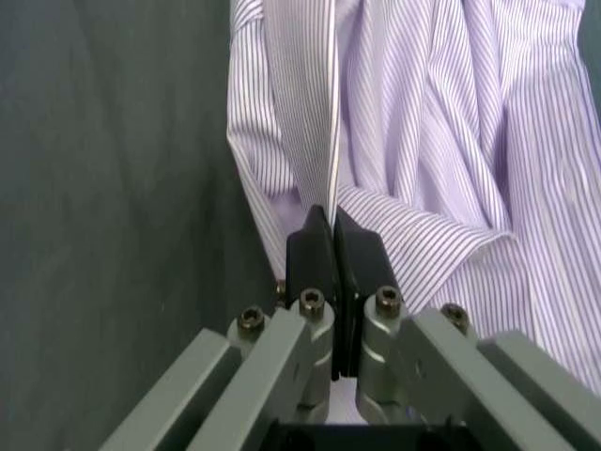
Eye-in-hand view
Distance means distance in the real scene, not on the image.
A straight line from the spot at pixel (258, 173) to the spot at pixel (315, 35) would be 6.1 centimeters long.
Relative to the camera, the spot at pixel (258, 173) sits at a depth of 16.6 centimeters.
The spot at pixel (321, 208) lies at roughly 13.9 centimeters from the camera.
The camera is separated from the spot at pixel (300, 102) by 14.3 centimeters.
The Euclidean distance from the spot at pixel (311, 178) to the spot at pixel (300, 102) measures 2.7 centimeters.
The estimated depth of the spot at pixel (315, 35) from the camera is 12.8 centimeters.
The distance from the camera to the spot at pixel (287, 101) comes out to 14.9 centimeters.
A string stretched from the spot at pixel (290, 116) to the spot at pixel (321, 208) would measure 3.9 centimeters.
